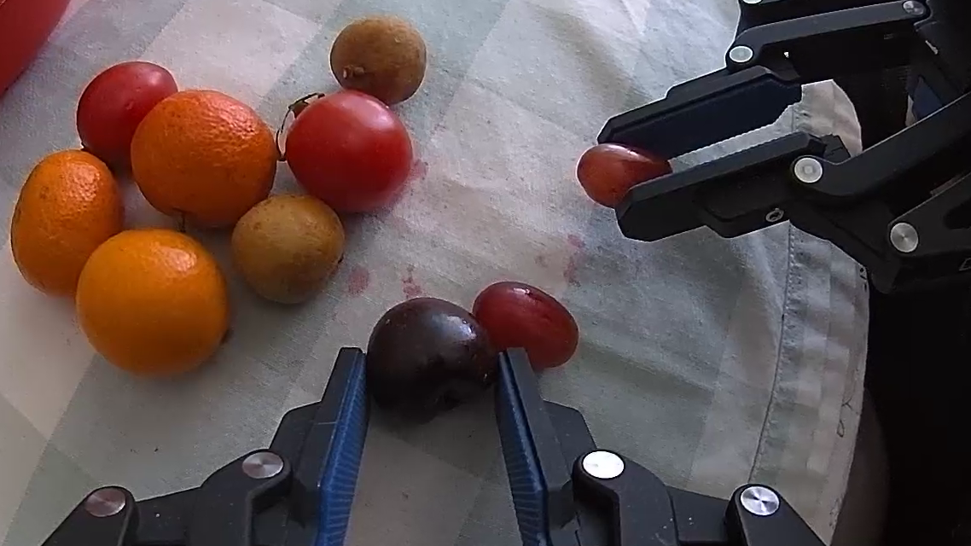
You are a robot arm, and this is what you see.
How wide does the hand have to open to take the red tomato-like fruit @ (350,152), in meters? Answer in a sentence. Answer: From the image, the width of the red tomato-like fruit @ (350,152) is estimated at 0.032 meters.
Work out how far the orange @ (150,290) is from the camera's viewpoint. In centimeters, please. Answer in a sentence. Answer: Looking through the camera, the orange @ (150,290) is about 10.2 centimeters away.
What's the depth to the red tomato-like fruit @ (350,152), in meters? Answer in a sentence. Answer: In this image, the depth of the red tomato-like fruit @ (350,152) is roughly 0.127 meters.
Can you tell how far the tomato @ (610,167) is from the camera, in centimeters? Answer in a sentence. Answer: From where the picture was taken, the tomato @ (610,167) is about 12.9 centimeters away.
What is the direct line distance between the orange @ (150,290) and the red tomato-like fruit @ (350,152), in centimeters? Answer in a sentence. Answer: The segment joining the orange @ (150,290) and the red tomato-like fruit @ (350,152) has a length of 5.8 centimeters.
